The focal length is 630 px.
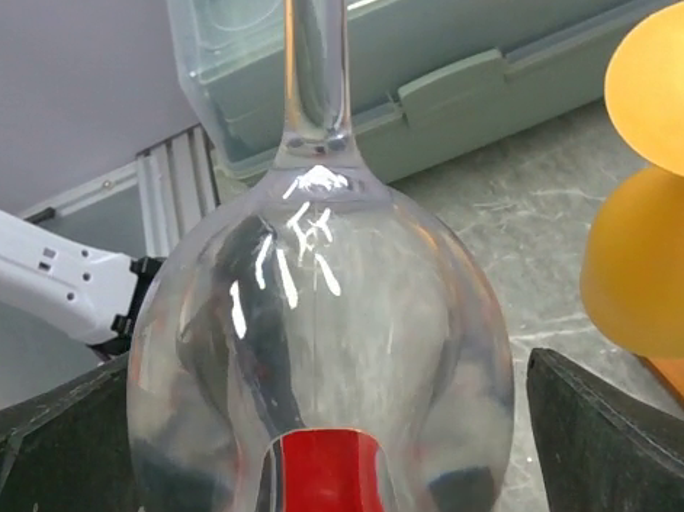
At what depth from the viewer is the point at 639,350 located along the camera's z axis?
31.9 cm

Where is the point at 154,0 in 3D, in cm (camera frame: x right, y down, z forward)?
(-18.3, -25.0, 63.5)

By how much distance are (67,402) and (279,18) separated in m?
0.445

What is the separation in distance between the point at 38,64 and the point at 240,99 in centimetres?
26.6

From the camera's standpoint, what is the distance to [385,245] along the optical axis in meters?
0.096

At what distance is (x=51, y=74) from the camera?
0.670 metres

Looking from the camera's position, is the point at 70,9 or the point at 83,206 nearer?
the point at 70,9

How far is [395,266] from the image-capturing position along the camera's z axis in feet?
0.314

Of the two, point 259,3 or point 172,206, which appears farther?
point 172,206

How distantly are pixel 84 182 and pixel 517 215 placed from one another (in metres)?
0.528

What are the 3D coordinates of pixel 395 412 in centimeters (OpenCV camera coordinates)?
(0.8, 2.3, 9.2)

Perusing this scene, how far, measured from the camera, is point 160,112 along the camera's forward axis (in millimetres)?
745

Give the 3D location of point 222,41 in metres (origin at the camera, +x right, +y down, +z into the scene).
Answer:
(-0.092, -0.167, 0.503)

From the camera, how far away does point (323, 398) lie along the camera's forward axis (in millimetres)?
90

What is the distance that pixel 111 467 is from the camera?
11.8 cm

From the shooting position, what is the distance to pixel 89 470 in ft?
0.358

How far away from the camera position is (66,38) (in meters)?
0.643

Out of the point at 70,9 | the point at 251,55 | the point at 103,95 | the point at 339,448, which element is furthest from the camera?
the point at 103,95

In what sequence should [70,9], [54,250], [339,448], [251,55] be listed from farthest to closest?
[70,9] > [251,55] > [54,250] > [339,448]

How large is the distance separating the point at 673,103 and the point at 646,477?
0.526ft

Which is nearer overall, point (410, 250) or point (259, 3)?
point (410, 250)

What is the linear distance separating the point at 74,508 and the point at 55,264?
37.4 cm

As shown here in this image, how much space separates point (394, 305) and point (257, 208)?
2.6 cm
